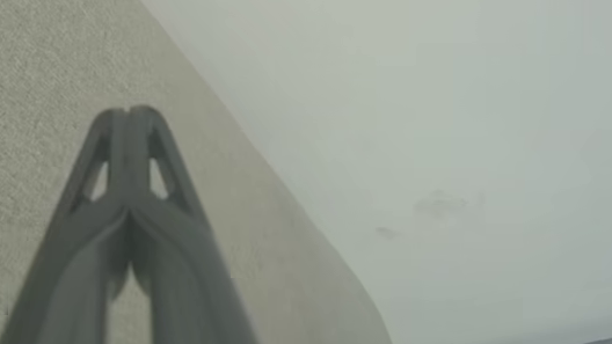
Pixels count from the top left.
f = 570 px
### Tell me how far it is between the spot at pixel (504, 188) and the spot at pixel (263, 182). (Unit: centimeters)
53.5 cm

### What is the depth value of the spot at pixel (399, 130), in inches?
33.0 in

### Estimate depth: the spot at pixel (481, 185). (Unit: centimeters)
93.8 cm

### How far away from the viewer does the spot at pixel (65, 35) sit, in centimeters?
29.4 cm

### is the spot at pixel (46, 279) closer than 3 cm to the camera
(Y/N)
N

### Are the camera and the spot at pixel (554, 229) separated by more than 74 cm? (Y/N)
Y

